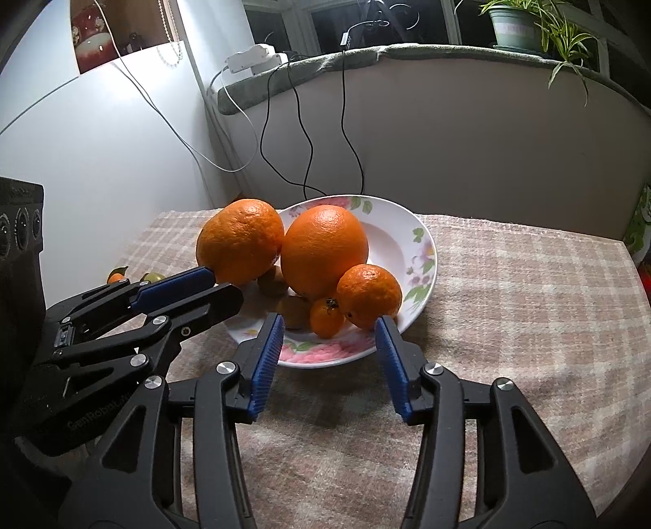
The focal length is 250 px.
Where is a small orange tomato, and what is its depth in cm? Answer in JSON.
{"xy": [326, 318], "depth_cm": 15.6}
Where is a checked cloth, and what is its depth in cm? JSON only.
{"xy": [509, 305], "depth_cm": 15.6}
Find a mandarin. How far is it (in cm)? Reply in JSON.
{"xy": [368, 295], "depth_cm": 13.2}
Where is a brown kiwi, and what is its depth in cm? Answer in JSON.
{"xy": [295, 311], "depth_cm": 17.5}
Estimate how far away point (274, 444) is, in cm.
12.3
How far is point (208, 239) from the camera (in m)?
0.156
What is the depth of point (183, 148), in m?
0.508
